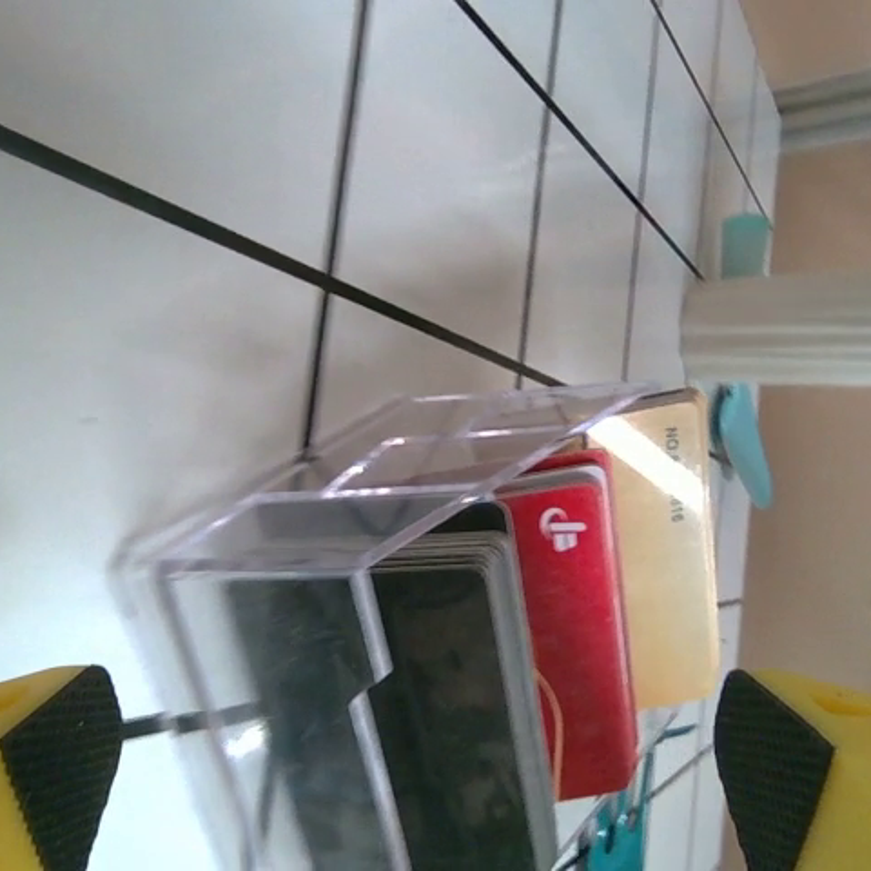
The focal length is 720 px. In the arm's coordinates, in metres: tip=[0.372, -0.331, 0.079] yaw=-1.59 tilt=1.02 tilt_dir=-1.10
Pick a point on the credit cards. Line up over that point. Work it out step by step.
Credit cards: pixel (565, 636)
Going straight down, the gripper lands at: (113, 612)
Offset right in the image ~ 0.077 m
Offset up in the image ~ -0.015 m
Image right, in the arm's axes = (cos(yaw), sin(yaw)) = (cos(-1.59), sin(-1.59)) = (-0.019, -1.000)
Image up, in the arm's axes = (-sin(yaw), cos(yaw)) = (1.000, -0.019)
Move = offset right * image right + offset up * image up = 0.077 * (-0.019, -1.000) + (-0.015) * (1.000, -0.019) = (-0.016, -0.077) m
Goal = tip + move = (0.372, -0.331) + (-0.016, -0.077) = (0.356, -0.408) m
Length of the move = sqrt((-0.016)**2 + (-0.077)**2) = 0.079 m
Already lined up (within 0.02 m)? 0.079 >= 0.02, so no
